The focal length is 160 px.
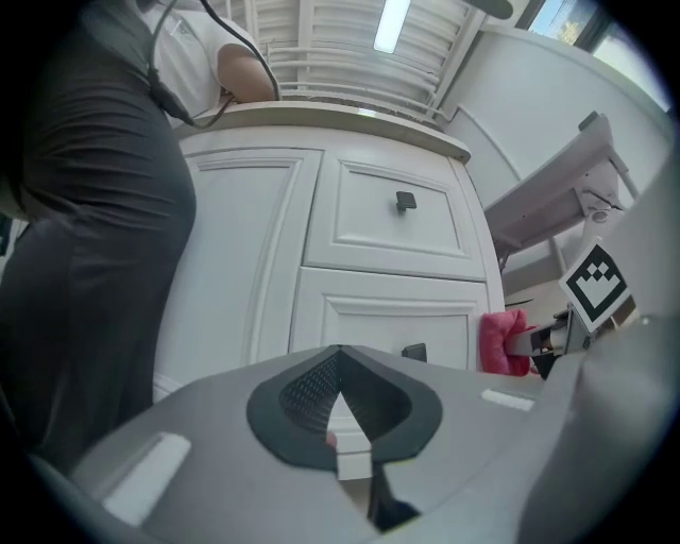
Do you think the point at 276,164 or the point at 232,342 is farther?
the point at 276,164

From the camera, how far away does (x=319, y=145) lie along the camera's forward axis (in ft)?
0.836

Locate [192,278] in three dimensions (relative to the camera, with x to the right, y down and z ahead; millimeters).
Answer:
(-194, 12, 167)

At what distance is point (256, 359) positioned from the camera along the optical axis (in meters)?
0.151

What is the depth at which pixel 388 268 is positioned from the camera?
0.197 meters

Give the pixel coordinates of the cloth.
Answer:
[498,342]

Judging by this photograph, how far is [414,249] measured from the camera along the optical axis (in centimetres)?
21.1

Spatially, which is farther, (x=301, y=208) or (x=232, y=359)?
(x=301, y=208)

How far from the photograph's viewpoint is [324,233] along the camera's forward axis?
0.663 ft

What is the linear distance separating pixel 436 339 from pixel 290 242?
0.225 meters

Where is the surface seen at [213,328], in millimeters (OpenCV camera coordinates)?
(-151, 70, 155)

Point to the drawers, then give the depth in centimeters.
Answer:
(388,218), 22.4 centimeters

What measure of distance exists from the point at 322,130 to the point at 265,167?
156mm

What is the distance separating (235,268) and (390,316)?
198 mm

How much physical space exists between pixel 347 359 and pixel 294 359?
0.032 meters

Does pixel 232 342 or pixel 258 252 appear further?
pixel 258 252

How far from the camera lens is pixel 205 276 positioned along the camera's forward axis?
171mm

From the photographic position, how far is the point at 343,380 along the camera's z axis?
0.318 feet

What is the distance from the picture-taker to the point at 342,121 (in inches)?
10.48
